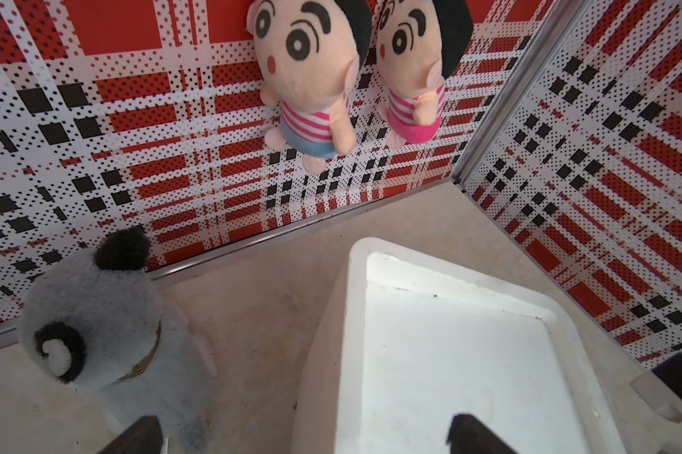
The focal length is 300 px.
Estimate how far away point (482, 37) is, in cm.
50.0
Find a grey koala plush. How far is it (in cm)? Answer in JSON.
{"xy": [102, 334], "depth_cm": 24.7}
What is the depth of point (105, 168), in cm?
36.7
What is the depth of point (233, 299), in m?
0.498
